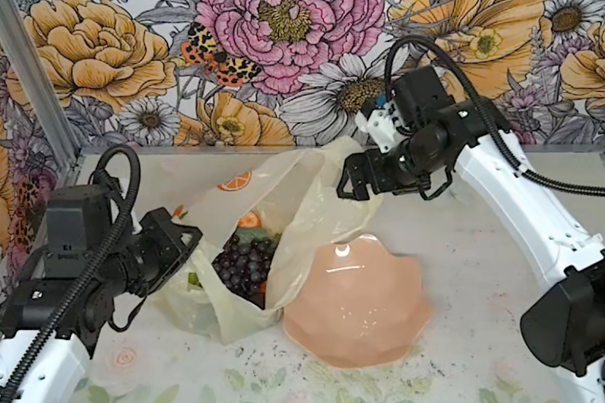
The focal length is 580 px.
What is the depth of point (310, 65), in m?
1.128
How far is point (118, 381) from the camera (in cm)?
91.9
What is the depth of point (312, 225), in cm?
92.2
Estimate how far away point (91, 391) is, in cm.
90.4
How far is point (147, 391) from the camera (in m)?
0.902
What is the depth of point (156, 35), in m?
1.079
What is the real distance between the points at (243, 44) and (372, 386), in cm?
65.5
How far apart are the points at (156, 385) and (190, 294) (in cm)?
22.4
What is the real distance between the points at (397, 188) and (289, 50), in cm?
42.8
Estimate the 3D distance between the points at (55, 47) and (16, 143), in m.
0.195
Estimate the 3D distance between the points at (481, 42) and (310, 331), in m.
0.626
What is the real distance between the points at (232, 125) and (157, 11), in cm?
29.4
